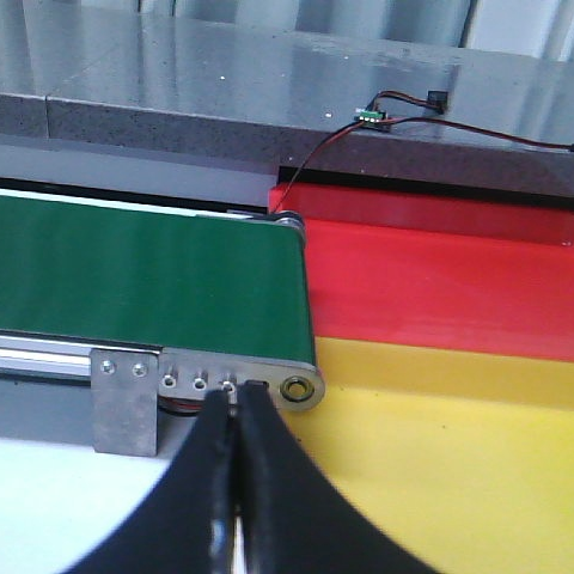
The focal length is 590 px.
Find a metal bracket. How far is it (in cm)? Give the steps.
Position in the image: (123, 376)
Opposite edges: (93, 402), (156, 402)
Size in pixels = 156 - 93 = 63 px
Real size ≈ 3.2 cm
Depth = focal length * real size / size in pixels = 590 * 3.2 / 63 = 30.0 cm
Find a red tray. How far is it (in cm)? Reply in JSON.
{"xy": [408, 268], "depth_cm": 52.0}
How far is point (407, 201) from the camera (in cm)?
57.3
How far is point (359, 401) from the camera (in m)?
0.366
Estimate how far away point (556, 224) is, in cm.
57.8
